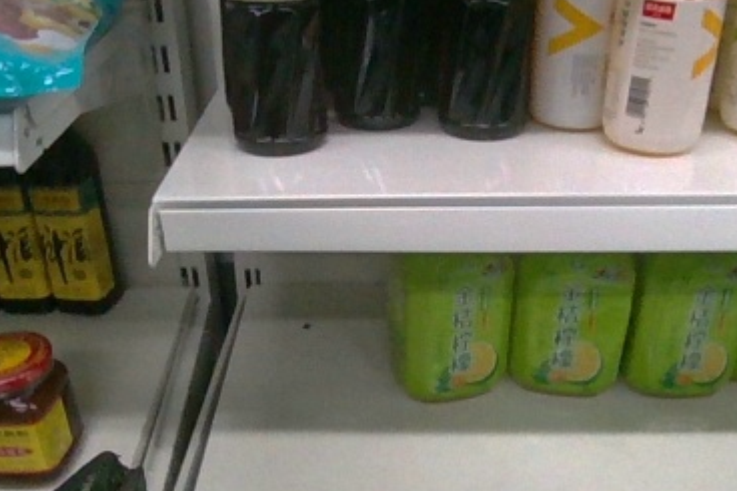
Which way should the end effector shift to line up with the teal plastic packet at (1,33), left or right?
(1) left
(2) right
1
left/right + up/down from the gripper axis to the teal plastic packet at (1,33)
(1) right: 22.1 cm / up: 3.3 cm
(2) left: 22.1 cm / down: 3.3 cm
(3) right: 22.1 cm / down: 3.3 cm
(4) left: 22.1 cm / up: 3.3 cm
2
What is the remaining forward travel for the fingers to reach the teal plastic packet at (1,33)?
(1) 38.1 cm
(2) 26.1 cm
1
